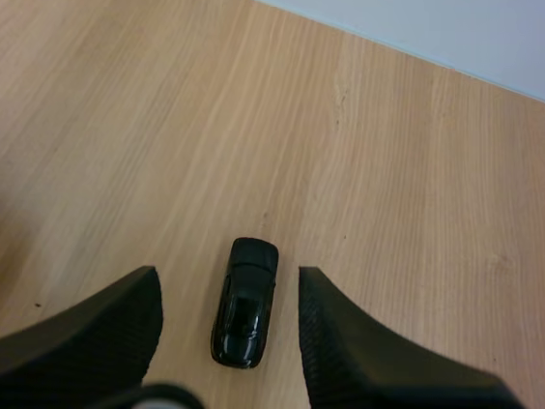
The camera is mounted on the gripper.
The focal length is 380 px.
What's the minimum gripper opening that fits around the small black toy car seen at column 243, row 304? Answer: approx. 2.6 cm
Distance of the small black toy car seen at column 243, row 304 from the lens? Answer: approx. 18.8 cm
How long is the small black toy car seen at column 243, row 304 from one end to the other? Answer: approx. 6.6 cm
